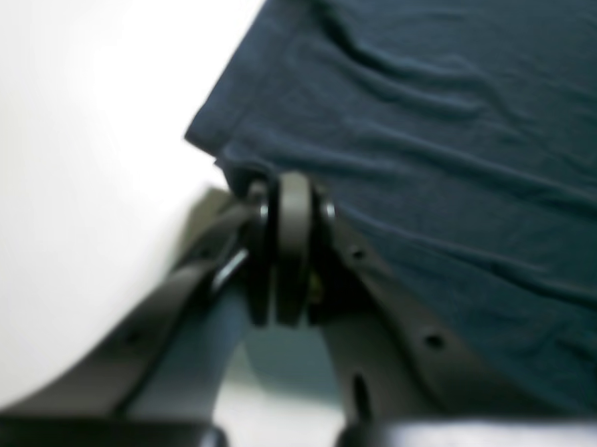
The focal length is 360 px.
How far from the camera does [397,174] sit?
226 mm

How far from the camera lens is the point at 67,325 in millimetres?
151

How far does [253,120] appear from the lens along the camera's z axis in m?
0.203

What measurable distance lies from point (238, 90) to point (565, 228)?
242mm

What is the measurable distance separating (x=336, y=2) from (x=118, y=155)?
0.563 ft

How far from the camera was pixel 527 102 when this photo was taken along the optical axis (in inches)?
10.98

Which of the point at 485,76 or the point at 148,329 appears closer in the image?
the point at 148,329

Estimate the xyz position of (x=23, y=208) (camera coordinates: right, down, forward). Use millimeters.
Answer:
(-123, -7, 156)

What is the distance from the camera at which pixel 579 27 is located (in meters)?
0.323

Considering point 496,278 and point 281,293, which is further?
point 496,278

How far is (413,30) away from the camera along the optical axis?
0.257 meters

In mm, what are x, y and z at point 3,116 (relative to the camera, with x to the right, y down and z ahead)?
(-138, -50, 163)

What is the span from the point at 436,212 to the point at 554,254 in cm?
9.6

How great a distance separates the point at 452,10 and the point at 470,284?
20.2cm

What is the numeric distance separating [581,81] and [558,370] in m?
0.233

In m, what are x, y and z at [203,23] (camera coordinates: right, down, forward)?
(-0.055, -0.116, 0.207)

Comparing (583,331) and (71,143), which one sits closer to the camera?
(71,143)

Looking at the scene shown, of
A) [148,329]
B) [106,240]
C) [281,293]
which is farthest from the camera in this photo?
[106,240]

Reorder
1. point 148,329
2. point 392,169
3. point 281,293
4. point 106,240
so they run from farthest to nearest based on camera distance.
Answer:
point 392,169 > point 106,240 > point 281,293 > point 148,329

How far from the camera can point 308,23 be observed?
0.229 meters

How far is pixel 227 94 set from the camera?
20.1 cm

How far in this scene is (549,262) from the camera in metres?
0.249

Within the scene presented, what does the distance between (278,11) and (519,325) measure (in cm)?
24.4
